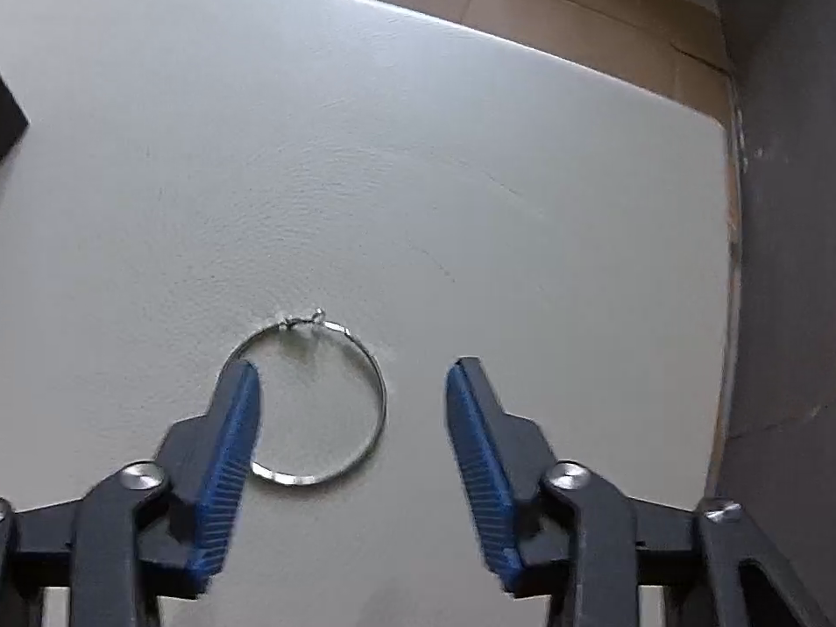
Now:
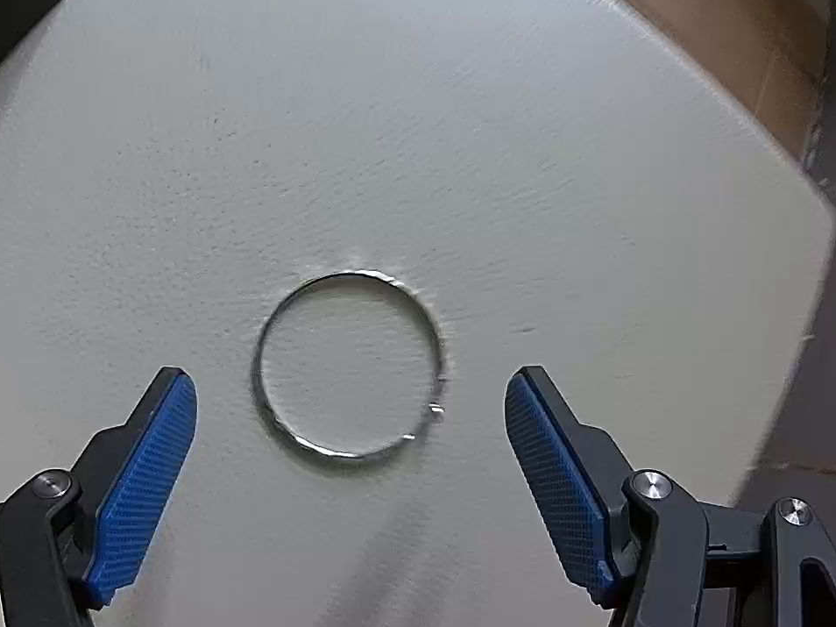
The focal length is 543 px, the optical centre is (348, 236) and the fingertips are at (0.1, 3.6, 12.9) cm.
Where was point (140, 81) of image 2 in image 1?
[98, 174]
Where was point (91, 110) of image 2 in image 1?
[62, 205]
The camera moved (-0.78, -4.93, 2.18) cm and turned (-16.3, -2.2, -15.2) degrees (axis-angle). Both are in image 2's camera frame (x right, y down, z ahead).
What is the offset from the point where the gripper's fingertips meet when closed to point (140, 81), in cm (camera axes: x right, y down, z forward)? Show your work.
In image 1: (98, 174)
Lens distortion: large, but it has little effect on this depth
Without the rotation = (98, 174) rotated by (16.3, 2.2, 15.2) degrees = (149, -57)
Disparity in y = -57 - 81 = -138 px
Pixels from centre = -57 - 236 = -293 px
Depth = (focal length · move down - pixels from centre · move ahead) / disparity = (543 · (-4.93) - (-293) · 2.18) / (-138) = (-2676.99 - (-638.74)) / (-138) = -2038.25 / (-138) = 14.8 cm
Right of the camera ≈ -6.2 cm
Down from the camera ≈ -4.6 cm
Offset = (right, down, depth) - fingertips = (-6.2, -4.6, 14.8) - (0.1, 3.6, 12.9) = (-6.3, -8.2, 1.9) cm
Between the fingers? no
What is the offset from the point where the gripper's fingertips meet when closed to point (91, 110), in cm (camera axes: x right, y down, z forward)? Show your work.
In image 1: (62, 205)
Lens distortion: large, but it has little effect on this depth
Without the rotation = (62, 205) rotated by (16.3, 2.2, 15.2) degrees = (107, -31)
Disparity in y = -31 - 110 = -141 px
Pixels from centre = -31 - 236 = -267 px
Depth = (focal length · move down - pixels from centre · move ahead) / disparity = (543 · (-4.93) - (-267) · 2.18) / (-141) = (-2676.99 - (-582.06)) / (-141) = -2094.93 / (-141) = 14.9 cm
Right of the camera ≈ -7.8 cm
Down from the camera ≈ -3.8 cm
Offset = (right, down, depth) - fingertips = (-7.8, -3.8, 14.9) - (0.1, 3.6, 12.9) = (-7.9, -7.4, 2.0) cm
Between the fingers? no
